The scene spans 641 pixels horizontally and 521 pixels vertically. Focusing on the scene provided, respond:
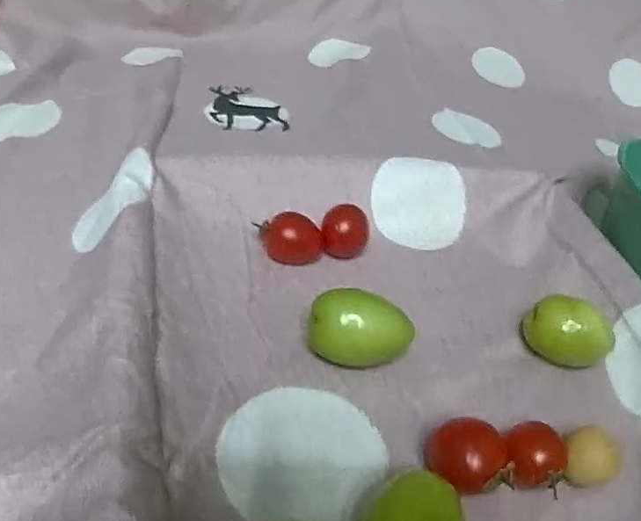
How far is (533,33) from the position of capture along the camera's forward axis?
63.4cm

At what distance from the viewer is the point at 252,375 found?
22.7cm

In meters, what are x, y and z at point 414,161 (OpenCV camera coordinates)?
(0.060, -0.066, 0.346)

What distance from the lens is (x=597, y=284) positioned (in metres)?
0.292

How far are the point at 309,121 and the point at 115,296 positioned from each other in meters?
0.267

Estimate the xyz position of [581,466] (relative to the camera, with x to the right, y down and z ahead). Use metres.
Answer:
(0.108, 0.079, 0.191)

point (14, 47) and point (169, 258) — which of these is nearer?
point (169, 258)

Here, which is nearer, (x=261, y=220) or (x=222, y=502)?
(x=222, y=502)

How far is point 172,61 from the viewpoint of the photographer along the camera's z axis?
0.522 metres

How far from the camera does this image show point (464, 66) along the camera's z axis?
60.5 cm

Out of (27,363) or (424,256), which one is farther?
(424,256)

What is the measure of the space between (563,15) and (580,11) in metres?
0.031

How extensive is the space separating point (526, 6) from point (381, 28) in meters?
0.212

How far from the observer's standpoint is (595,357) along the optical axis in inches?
9.72

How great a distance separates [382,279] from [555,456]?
0.137 metres

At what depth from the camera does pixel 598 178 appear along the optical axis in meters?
0.415

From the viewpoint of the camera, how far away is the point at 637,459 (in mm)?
213

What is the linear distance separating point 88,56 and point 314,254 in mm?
395

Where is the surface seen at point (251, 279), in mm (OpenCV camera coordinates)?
(-35, 10, 276)

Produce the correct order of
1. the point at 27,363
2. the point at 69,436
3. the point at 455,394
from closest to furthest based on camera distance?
the point at 69,436 → the point at 27,363 → the point at 455,394

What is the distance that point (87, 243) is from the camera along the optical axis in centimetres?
27.7

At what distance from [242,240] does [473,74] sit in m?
0.430

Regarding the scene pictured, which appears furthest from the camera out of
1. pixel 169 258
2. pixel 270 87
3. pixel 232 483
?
pixel 270 87
